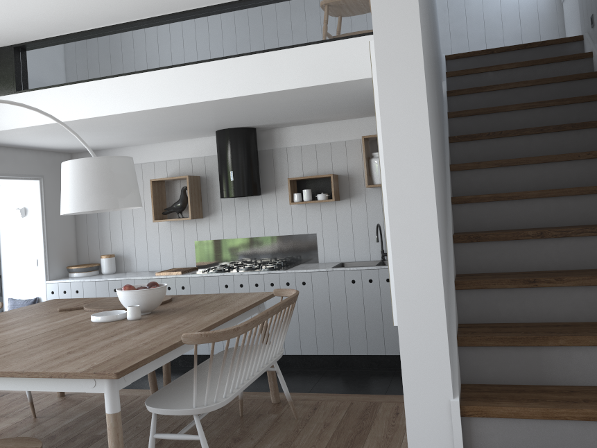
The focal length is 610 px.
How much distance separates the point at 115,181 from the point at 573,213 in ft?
7.84

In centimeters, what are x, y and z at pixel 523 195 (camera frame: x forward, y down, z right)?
(324, -15, 116)

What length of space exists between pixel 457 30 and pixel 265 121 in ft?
6.50

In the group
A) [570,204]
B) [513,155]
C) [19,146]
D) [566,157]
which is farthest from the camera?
[19,146]

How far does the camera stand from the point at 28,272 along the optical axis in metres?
6.48

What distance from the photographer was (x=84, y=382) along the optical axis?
2481 mm

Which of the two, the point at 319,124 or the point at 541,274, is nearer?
the point at 541,274

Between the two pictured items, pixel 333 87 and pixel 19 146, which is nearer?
pixel 333 87

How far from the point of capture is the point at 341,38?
4114 millimetres

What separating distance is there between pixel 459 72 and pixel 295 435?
283cm

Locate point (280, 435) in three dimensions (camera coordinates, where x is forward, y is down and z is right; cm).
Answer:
(369, 124, -11)

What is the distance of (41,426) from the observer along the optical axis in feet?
13.5

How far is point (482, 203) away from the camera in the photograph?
331 cm

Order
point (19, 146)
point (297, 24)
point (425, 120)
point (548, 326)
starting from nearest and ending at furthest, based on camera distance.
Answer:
point (425, 120) < point (548, 326) < point (297, 24) < point (19, 146)

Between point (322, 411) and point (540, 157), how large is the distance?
6.77ft

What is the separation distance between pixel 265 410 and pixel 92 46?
3063mm

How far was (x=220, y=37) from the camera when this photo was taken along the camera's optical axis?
4431 mm

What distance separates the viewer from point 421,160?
2.28 meters

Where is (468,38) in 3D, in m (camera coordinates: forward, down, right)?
(5.71, -1.73, 1.58)

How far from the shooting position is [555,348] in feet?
8.13

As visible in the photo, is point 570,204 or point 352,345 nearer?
point 570,204

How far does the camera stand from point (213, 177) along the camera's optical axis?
21.2 feet

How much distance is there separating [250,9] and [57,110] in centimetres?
175
